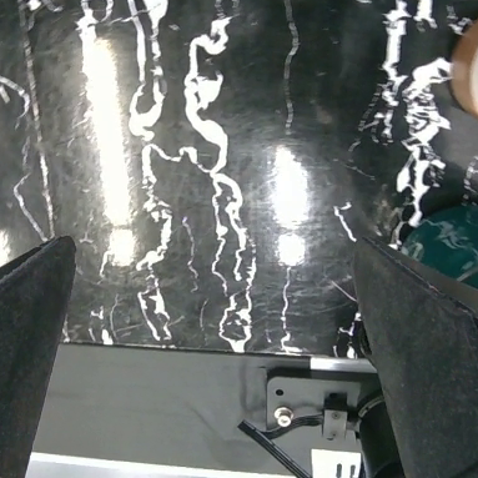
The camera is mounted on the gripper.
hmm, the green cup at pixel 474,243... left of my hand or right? right
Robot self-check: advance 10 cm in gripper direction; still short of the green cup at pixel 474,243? no
